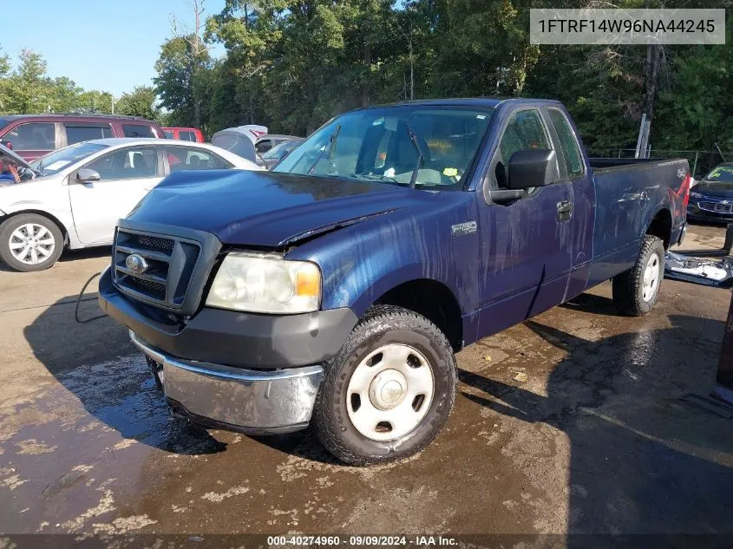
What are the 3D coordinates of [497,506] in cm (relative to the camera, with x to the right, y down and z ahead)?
(62, 110, 264)

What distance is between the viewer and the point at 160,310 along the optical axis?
2715 mm

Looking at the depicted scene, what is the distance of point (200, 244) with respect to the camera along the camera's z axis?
251 centimetres

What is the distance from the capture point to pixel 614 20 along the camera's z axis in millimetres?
21578

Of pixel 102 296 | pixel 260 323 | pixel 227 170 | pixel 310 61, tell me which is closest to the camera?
pixel 260 323

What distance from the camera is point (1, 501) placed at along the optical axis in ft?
8.75

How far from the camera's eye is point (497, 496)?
2719 millimetres

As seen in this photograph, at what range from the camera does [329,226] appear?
2.58m

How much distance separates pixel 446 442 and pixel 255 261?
158 centimetres

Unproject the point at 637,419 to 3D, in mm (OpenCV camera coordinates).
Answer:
(1681, 900, 3471)

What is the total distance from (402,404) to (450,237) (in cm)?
92

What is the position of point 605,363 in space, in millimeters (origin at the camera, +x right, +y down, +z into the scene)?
(1856, 693, 4332)

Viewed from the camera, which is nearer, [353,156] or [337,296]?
[337,296]

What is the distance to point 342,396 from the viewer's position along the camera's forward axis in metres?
2.62

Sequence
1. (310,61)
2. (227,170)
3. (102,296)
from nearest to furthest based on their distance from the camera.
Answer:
(102,296) < (227,170) < (310,61)

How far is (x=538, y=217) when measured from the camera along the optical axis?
3617 millimetres

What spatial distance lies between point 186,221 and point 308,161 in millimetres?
1521

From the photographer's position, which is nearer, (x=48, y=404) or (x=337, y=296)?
(x=337, y=296)

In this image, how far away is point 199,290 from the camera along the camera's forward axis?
8.13 feet

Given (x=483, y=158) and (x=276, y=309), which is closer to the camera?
(x=276, y=309)

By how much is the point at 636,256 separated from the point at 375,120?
2764mm

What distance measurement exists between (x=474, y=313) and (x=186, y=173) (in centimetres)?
206

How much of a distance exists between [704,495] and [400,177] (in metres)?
2.33
